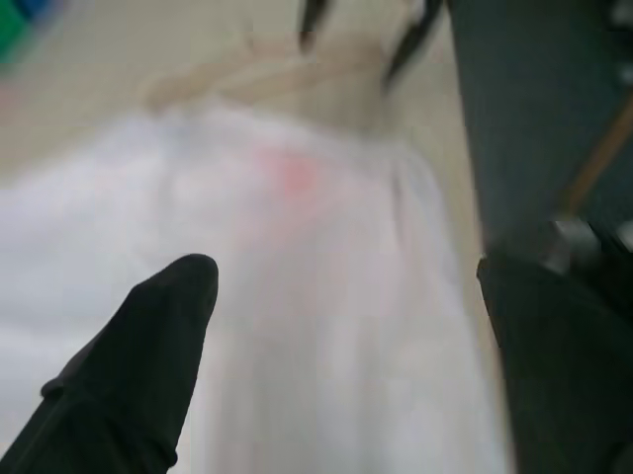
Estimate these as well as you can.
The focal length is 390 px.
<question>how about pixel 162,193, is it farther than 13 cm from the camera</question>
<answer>Yes.</answer>
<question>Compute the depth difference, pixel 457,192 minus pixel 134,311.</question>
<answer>25.5 cm.</answer>
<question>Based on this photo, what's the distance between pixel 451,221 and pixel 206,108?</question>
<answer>24.8 cm.</answer>
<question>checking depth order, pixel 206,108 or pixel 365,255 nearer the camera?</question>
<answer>Pixel 365,255.</answer>
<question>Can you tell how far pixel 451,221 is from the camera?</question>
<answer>30.9 cm.</answer>
